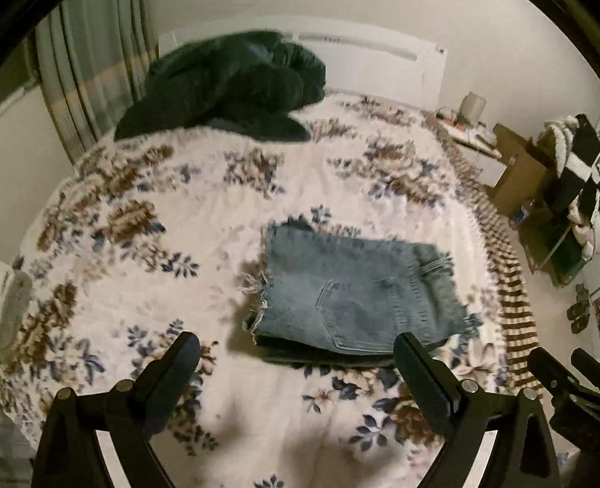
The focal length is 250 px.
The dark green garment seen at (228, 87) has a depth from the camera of seventy-three centimetres.
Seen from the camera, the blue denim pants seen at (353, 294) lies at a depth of thirty-six centimetres.
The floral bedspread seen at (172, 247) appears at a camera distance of fifty-one centimetres.
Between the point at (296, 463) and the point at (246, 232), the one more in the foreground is the point at (296, 463).
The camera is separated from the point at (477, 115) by one hundred twenty-four centimetres.
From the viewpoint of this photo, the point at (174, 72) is eighty-five centimetres away.
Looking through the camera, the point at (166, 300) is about forty-three centimetres away.
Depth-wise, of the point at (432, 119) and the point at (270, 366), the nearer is the point at (270, 366).
